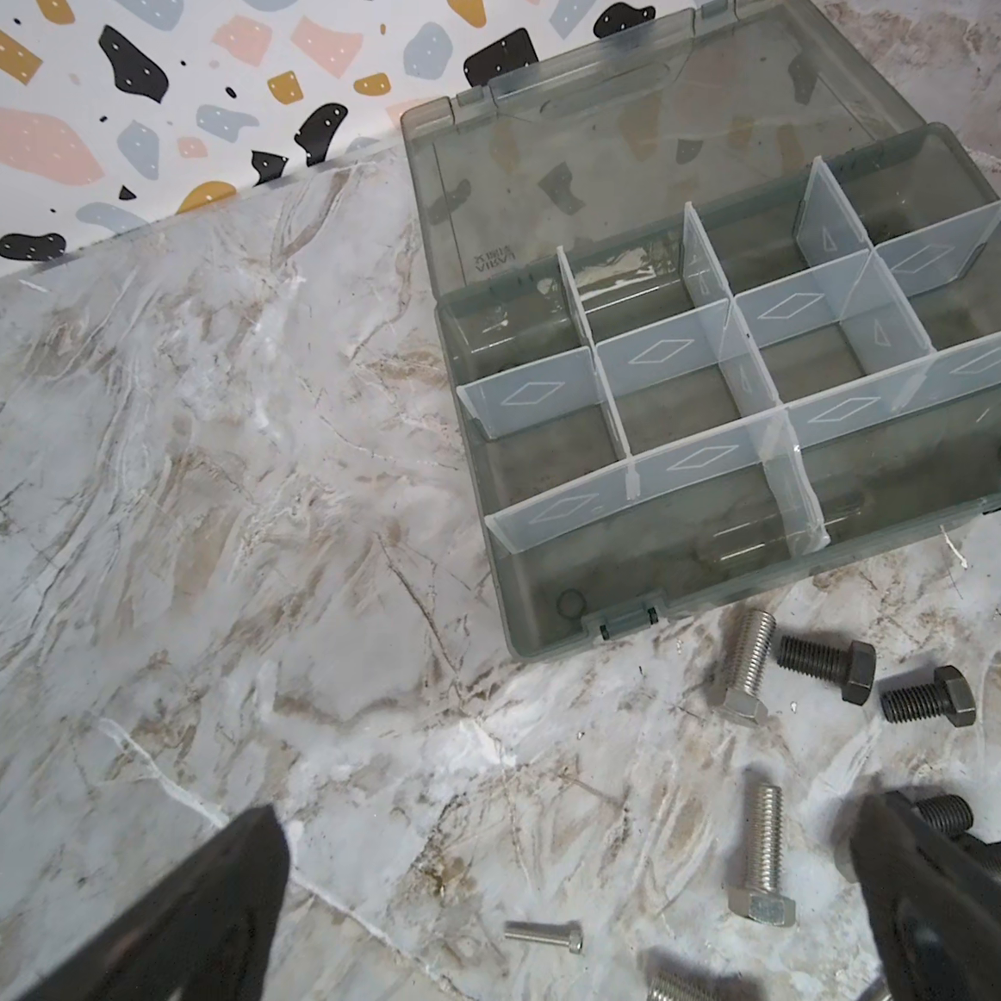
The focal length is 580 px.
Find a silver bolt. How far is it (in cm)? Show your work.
Pixel: (518, 930)
Endpoints: (505, 938), (582, 938)
Size in pixels = 582 - 505 = 77 px
Real size ~ 3.5 cm
Distance from the camera = focal length * real size / size in pixels = 580 * 3.5 / 77 = 26.4 cm
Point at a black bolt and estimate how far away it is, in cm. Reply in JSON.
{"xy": [942, 697], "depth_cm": 25.8}
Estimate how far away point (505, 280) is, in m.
0.329
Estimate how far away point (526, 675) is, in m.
0.302
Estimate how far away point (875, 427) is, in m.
0.317
